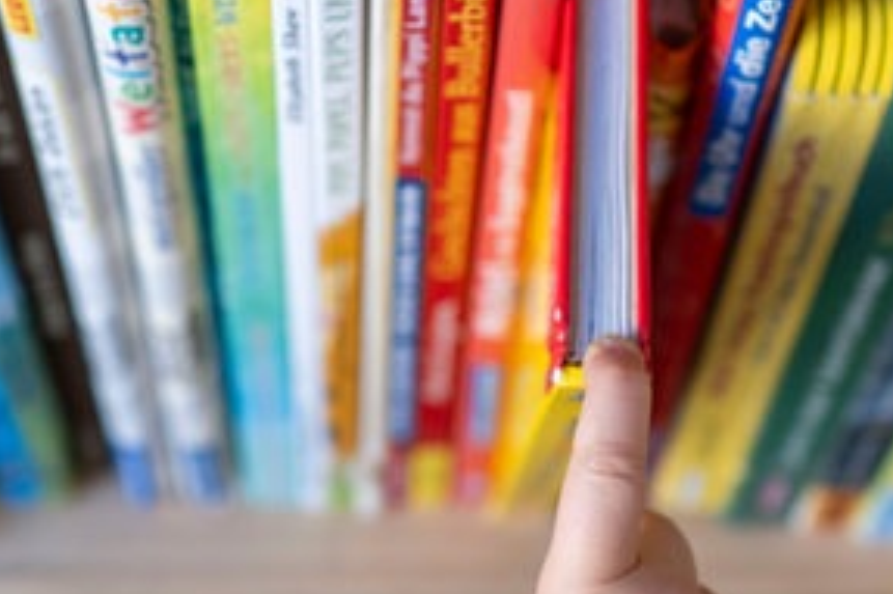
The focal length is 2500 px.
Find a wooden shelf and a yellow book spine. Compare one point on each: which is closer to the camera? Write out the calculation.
Wooden shelf: pixel (350, 570), depth ≈ 89.2 cm
Yellow book spine: pixel (766, 297), depth ≈ 80.3 cm
Comparison: 80.3 < 89.2
Answer: yellow book spine
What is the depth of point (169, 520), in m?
0.905
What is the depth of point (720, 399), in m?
0.852
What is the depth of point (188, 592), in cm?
88.5
